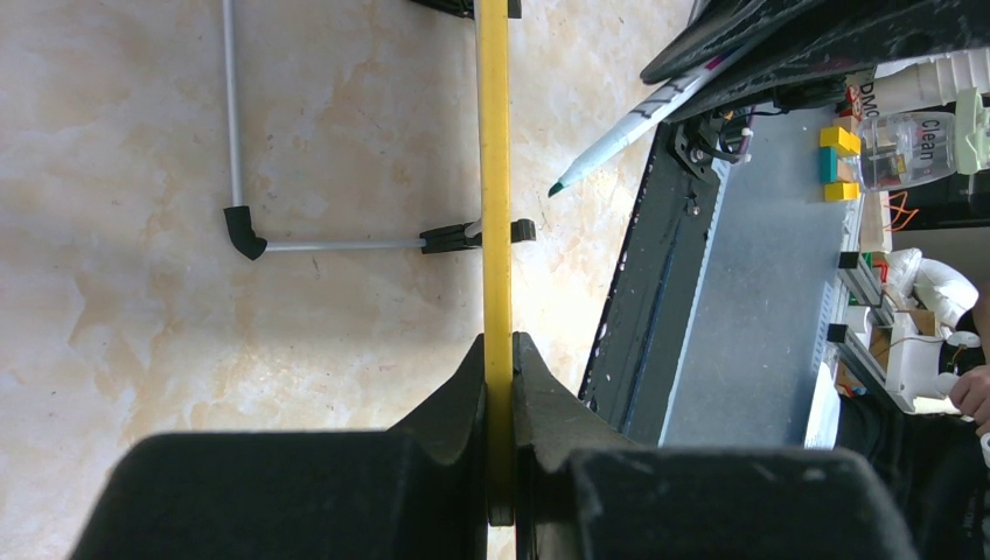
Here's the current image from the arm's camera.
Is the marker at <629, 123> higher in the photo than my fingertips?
yes

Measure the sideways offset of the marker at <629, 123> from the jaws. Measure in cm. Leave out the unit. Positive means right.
4.7

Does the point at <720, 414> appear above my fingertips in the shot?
no

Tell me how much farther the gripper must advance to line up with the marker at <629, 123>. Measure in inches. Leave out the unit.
3.3

